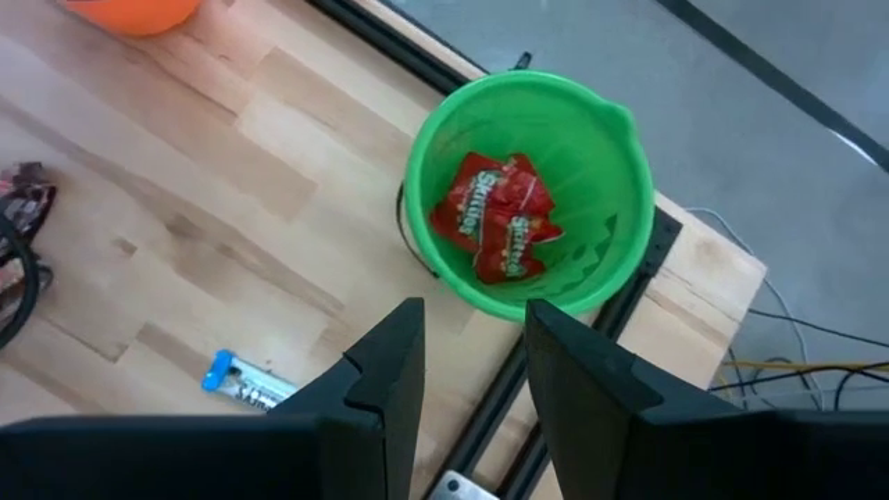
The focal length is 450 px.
Sideways and up-down adjustment to point the claw at the green basket at (610, 153)?
11.0 cm to the right and 0.5 cm up.
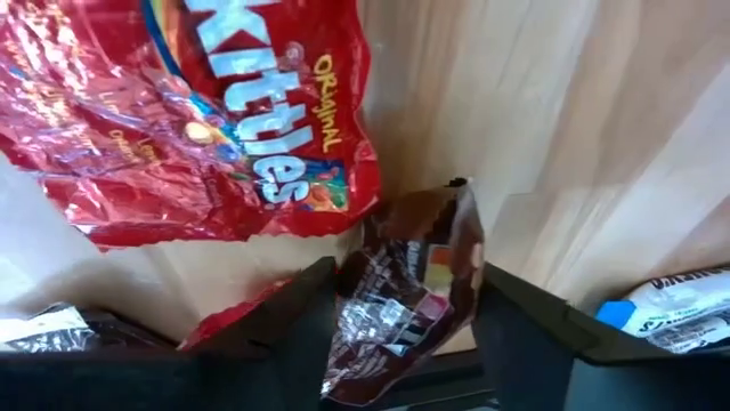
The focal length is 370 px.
Sideways and up-down adjustment to point the claw at the red wrapper at (218, 127)?
3.7 cm to the left and 4.6 cm up.
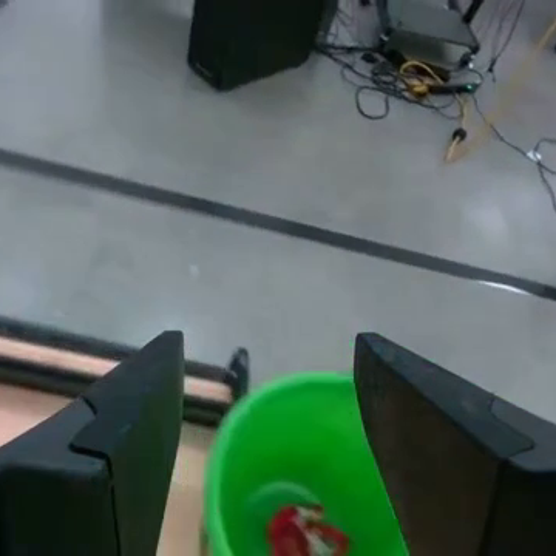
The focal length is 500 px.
Sideways and up-down adjustment to point the claw at the green basket at (303, 473)?
4.4 cm to the right and 23.9 cm down.
